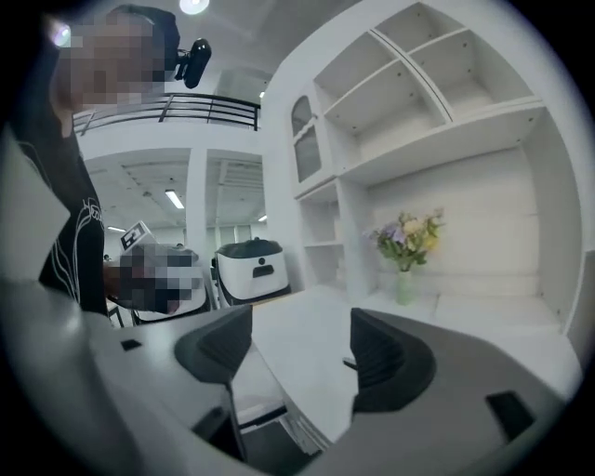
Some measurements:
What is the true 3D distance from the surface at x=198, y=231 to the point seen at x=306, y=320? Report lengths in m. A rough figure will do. 1.53 meters
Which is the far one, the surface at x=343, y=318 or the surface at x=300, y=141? the surface at x=300, y=141
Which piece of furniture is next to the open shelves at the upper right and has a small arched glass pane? A narrow white cabinet door with an arched glass pane is next to the open shelves.
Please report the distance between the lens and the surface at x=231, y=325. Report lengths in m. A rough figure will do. 0.07 meters
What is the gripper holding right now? The gripper isn't holding anything; its jaws are open and empty.
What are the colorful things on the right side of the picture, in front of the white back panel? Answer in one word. Flowers
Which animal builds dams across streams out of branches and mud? Beavers build dams across streams out of branches and mud.
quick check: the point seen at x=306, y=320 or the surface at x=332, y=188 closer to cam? the point seen at x=306, y=320
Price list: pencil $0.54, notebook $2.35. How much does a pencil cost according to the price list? A pencil costs $0.54.
